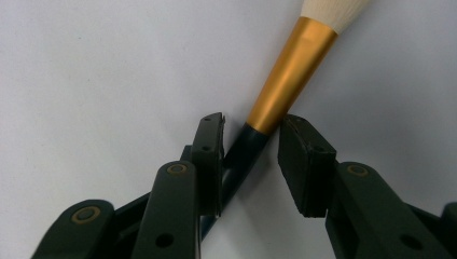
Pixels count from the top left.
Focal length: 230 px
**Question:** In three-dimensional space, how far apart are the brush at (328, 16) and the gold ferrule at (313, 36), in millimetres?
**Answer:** ~8 millimetres

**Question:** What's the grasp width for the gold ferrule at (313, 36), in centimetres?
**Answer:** About 1.4 centimetres.

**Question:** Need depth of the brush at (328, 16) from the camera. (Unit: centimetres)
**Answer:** The depth is 8.1 centimetres.

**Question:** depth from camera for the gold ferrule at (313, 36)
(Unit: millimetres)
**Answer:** It's roughly 85 millimetres from the lens.

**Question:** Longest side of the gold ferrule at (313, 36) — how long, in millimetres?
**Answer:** 45 millimetres end to end.

